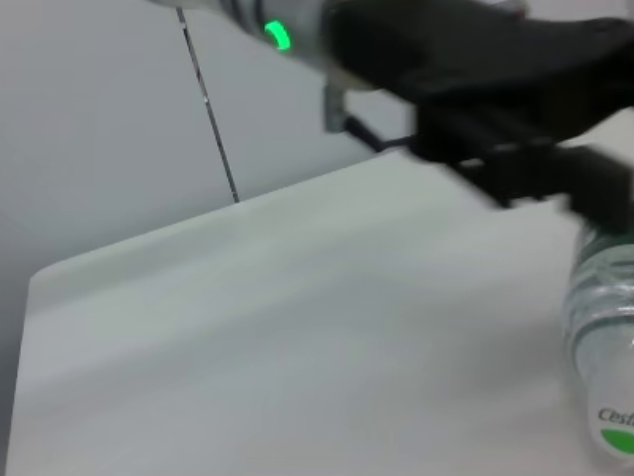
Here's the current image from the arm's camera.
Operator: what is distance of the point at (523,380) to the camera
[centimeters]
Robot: Approx. 47 cm
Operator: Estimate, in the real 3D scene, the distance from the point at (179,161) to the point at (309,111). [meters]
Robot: Approx. 0.13 m
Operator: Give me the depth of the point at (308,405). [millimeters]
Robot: Approx. 493 mm
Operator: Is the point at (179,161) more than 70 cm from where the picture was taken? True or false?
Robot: True
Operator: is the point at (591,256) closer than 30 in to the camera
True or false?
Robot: True
